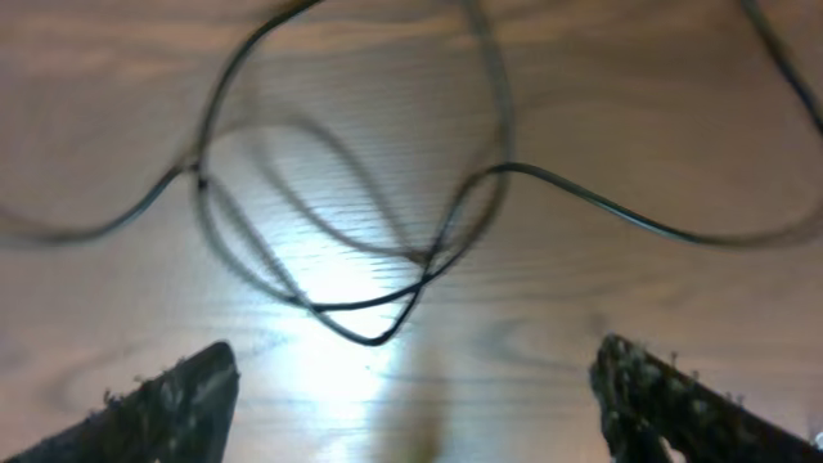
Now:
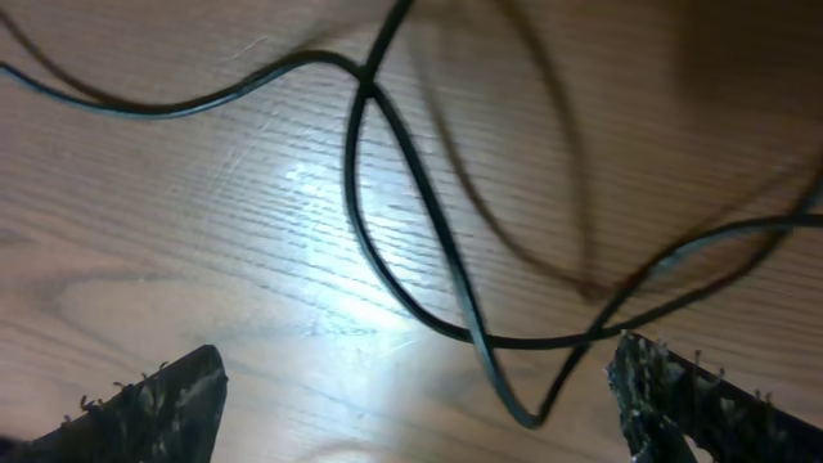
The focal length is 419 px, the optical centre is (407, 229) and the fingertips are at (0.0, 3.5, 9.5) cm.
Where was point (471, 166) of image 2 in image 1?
[307, 202]
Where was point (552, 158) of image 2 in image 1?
[349, 182]
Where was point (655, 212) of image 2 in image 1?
[426, 193]
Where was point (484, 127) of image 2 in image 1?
[304, 177]
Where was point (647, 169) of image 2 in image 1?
[406, 170]
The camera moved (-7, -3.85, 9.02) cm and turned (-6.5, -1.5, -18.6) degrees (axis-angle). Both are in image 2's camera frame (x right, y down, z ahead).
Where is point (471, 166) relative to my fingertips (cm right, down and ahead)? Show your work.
In image 1: (307, 202)
Lens distortion: small
Corrected for the turn = (307, 202) rotated by (6.5, 1.5, 18.6) degrees = (338, 125)
Shift in x = 338 − 471 = -133 px
Pixels from centre = 338 − 407 = -69 px
Depth = (focal length × move right − pixels from centre × move ahead) ÷ shift = (419 × (-7) − (-69) × 9.02) ÷ (-133) = (-2933 − (-622.38)) ÷ (-133) = -2310.62 ÷ (-133) = 17.4 cm
Right of the camera = (x − centre x) × depth ÷ focal length = (471 − 407) × 17.4 ÷ 419 = 2.7 cm
Down from the camera = (y − centre y) × depth ÷ focal length = (166 − 229) × 17.4 ÷ 419 = -2.6 cm
Offset = (right, down, depth) − fingertips = (2.7, -2.6, 17.4) − (0.0, 3.5, 9.5) = (2.7, -6.1, 7.9) cm
Between the fingers? no
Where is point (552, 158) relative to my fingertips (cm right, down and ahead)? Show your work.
In image 1: (349, 182)
Lens distortion: small
Corrected for the turn = (349, 182) rotated by (6.5, 1.5, 18.6) degrees = (385, 119)
Shift in x = 385 − 552 = -167 px
Pixels from centre = 385 − 407 = -22 px
Depth = (focal length × move right − pixels from centre × move ahead) ÷ shift = (419 × (-7) − (-22) × 9.02) ÷ (-167) = (-2933 − (-198.44)) ÷ (-167) = -2734.56 ÷ (-167) = 16.4 cm
Right of the camera = (x − centre x) × depth ÷ focal length = (552 − 407) × 16.4 ÷ 419 = 5.7 cm
Down from the camera = (y − centre y) × depth ÷ focal length = (158 − 229) × 16.4 ÷ 419 = -2.8 cm
Offset = (right, down, depth) − fingertips = (5.7, -2.8, 16.4) − (0.0, 3.5, 9.5) = (5.7, -6.3, 6.9) cm
Between the fingers? no
